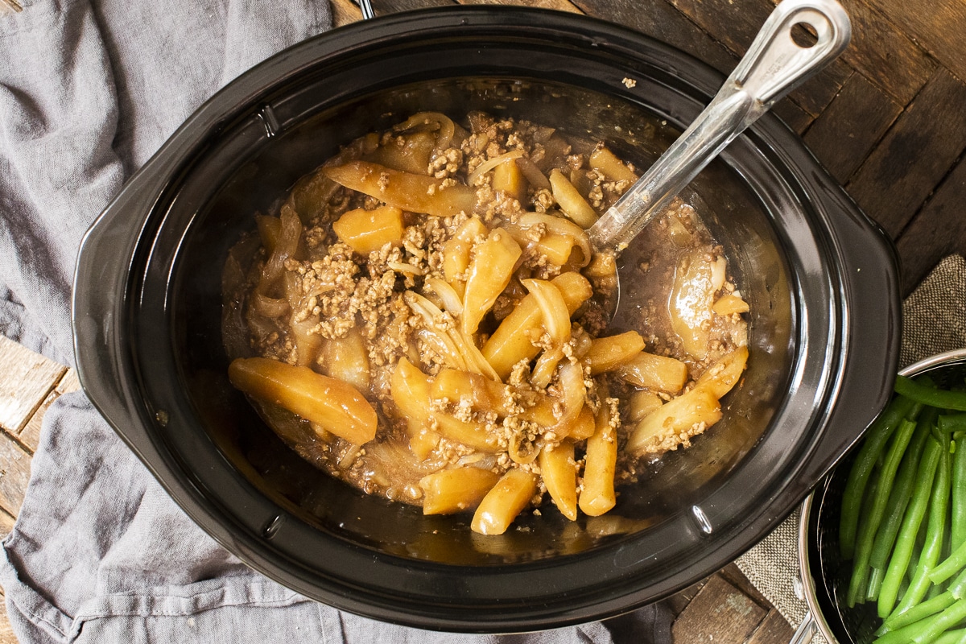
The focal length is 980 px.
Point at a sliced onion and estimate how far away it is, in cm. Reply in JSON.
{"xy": [448, 339], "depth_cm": 43.6}
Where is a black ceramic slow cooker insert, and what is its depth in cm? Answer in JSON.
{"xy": [386, 540], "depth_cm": 42.9}
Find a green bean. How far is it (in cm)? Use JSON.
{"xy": [877, 511], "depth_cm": 49.8}
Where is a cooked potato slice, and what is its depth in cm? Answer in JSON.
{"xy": [404, 188], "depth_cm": 44.0}
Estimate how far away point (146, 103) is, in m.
0.511
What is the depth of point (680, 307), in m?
0.467
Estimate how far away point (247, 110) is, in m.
0.387
